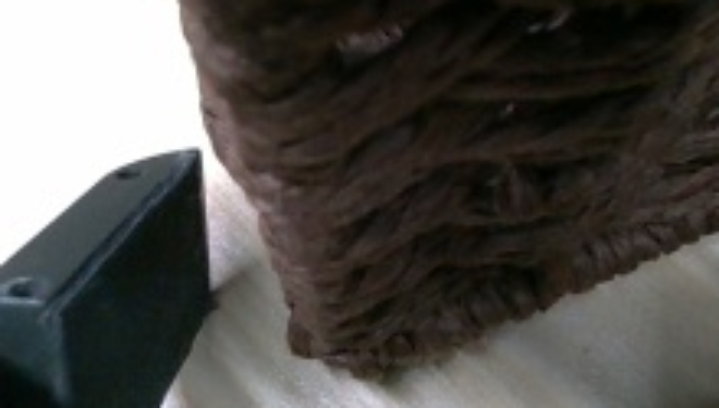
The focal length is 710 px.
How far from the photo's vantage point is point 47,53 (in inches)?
4.85

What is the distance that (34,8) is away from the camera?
0.419ft

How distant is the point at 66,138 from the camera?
116 millimetres

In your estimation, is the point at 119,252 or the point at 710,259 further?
the point at 710,259

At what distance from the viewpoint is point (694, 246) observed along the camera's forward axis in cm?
9.2

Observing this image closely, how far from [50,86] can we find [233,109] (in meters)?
0.095

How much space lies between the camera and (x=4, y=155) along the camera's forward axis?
0.379ft

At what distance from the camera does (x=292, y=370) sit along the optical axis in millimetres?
100

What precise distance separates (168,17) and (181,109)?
1.9 centimetres

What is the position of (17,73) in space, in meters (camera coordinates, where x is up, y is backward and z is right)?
(0.022, -0.122, -0.057)

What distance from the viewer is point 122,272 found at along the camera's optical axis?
0.070 meters

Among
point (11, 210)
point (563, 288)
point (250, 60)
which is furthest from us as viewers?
point (11, 210)

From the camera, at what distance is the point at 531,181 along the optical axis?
0.196ft

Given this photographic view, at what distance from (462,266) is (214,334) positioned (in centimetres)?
4.1

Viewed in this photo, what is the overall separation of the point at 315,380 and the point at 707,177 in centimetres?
5.6

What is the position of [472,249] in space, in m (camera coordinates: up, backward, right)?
(-0.004, -0.069, 0.011)

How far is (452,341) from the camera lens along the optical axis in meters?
0.083

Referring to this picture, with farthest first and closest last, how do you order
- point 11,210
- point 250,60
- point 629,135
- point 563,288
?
point 11,210 > point 563,288 > point 629,135 > point 250,60

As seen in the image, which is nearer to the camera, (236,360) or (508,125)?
(508,125)

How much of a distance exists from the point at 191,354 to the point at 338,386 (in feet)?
0.066

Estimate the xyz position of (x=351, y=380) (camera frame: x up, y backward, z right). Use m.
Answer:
(-0.023, -0.098, -0.001)

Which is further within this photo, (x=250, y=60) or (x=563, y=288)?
(x=563, y=288)

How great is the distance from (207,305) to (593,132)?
0.062 metres
